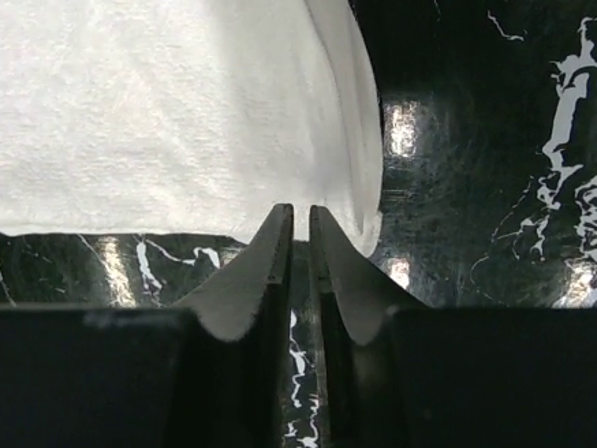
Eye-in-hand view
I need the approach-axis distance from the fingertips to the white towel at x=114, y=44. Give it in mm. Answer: 60
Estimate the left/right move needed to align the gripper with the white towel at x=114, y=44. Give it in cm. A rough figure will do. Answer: 6 to the left
